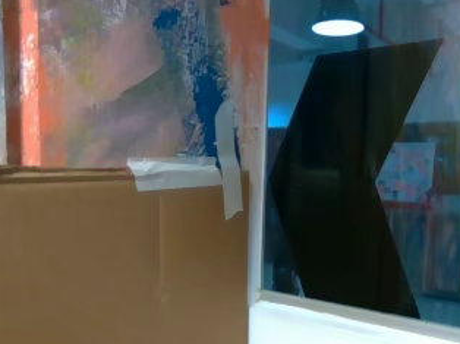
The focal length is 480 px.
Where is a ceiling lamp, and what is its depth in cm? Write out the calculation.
Location: (337, 25)
Opposite edges: (315, 20), (355, 1)
Apparent span = sqrt((355 - 315)**2 + (20 - 1)**2) = 44 px
Real span ~ 7.0 cm
Depth = focal length * real span / apparent span = 480 * 7.0 / 44 = 76.4 cm
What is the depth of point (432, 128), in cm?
71.4
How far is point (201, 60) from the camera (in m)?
0.74
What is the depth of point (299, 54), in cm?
83.7
